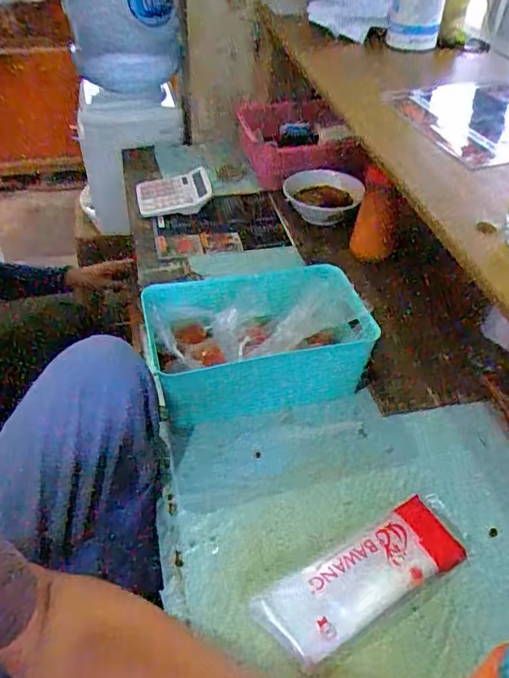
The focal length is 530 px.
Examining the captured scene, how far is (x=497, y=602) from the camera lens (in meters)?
0.53

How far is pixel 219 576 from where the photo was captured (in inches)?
20.97

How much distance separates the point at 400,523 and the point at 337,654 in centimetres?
15.0

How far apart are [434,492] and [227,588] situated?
268 millimetres

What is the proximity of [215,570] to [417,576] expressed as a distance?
0.21 m

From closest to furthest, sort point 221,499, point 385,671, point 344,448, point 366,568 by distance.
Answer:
point 385,671
point 366,568
point 221,499
point 344,448

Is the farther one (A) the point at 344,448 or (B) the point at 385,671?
(A) the point at 344,448

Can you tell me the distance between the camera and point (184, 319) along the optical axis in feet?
2.30

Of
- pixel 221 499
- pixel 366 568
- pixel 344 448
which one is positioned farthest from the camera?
pixel 344 448

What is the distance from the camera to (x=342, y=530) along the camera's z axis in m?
0.58

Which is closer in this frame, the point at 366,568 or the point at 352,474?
the point at 366,568

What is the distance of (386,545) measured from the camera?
21.79 inches

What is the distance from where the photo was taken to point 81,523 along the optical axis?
54.7 centimetres

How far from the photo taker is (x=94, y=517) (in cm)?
54.9

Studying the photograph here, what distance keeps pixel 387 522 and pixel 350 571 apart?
73 mm

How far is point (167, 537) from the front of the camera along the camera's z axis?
21.98 inches

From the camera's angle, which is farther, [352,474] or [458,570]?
[352,474]

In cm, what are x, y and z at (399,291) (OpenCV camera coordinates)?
(19.1, -6.3, 70.0)

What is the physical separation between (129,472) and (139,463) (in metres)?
0.01

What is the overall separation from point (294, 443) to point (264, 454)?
44 millimetres

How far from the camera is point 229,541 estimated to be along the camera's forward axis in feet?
1.84

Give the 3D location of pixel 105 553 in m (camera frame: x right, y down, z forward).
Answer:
(-0.156, 0.226, 0.556)

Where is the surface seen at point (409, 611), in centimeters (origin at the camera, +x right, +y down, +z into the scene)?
(15.2, 26.8, 52.1)
